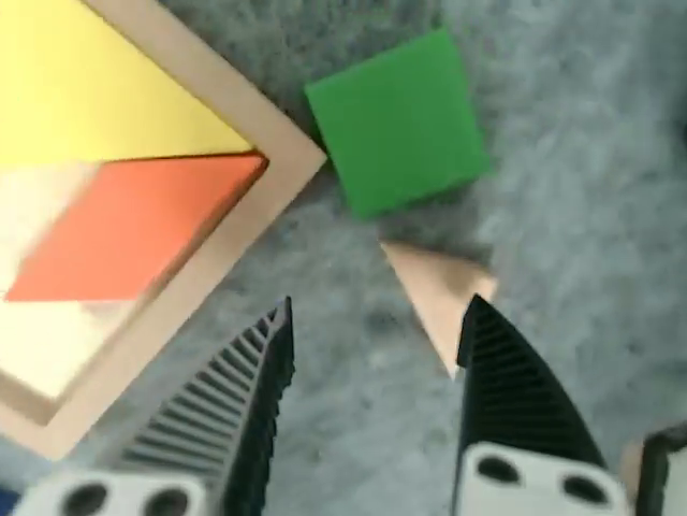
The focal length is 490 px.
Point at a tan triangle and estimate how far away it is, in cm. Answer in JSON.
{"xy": [440, 296], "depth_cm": 13.6}
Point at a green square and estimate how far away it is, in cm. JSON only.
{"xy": [399, 120], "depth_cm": 11.3}
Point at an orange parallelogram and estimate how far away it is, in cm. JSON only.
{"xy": [141, 220], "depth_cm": 11.8}
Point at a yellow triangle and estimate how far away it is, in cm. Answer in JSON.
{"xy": [98, 97], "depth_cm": 10.8}
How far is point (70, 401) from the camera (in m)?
0.133
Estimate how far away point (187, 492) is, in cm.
7.0
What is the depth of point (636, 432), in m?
0.165
